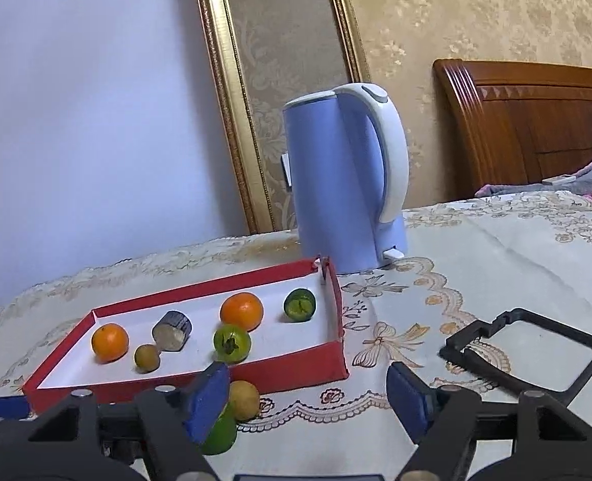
distance from the spot at pixel (389,110) to the spot at pixel (120,159), in inches? Number only.

35.9

Note to self: check how much farther the spot at pixel (120,159) is from the camera than the spot at pixel (299,252). In inches, please. Number only.

17.4

How distant is the spot at pixel (299,252) from the spot at pixel (8,384), in inches? Number only.

18.9

